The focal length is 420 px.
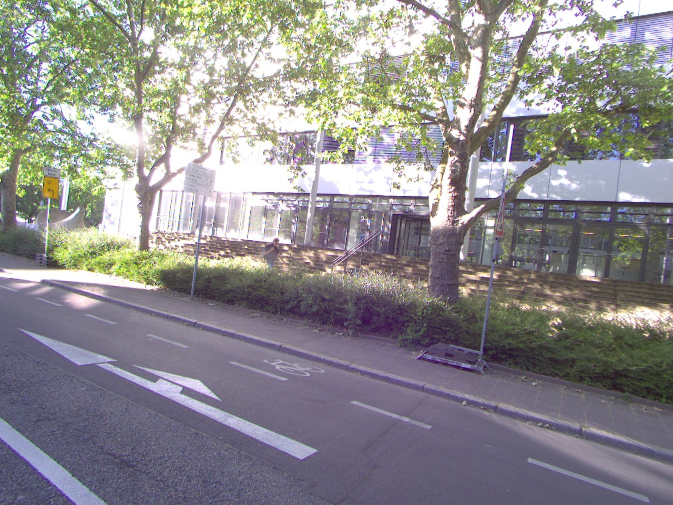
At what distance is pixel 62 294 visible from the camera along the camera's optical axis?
10.1 meters

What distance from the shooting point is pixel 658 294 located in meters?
13.1

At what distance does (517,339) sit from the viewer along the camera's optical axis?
300 inches

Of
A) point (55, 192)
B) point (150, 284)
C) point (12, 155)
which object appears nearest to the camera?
point (150, 284)

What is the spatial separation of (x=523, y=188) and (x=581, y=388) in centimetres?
395

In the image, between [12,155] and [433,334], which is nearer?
[433,334]

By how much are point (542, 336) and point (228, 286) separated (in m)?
7.47

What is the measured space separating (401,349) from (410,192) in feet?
49.4

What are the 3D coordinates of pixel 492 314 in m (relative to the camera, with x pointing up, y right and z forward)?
(-1.16, 3.01, 8.13)

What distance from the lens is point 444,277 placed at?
8.72m

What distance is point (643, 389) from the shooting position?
6.59 m

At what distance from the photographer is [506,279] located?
15.1 metres

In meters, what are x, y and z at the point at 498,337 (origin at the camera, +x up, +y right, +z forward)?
(-1.50, 2.95, 7.70)

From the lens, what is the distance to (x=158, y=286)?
12.3 meters

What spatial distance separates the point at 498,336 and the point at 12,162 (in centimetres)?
2147

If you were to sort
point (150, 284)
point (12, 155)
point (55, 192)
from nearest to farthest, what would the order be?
point (150, 284) → point (55, 192) → point (12, 155)

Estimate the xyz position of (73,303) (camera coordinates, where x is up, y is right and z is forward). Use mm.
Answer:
(-1101, -5950, 9096)

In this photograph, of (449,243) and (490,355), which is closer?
(490,355)

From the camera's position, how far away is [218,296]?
431 inches

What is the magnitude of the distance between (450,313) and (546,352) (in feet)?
5.67

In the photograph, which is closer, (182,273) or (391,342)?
(391,342)

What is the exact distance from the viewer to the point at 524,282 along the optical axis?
14561 millimetres

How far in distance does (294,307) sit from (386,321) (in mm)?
2353
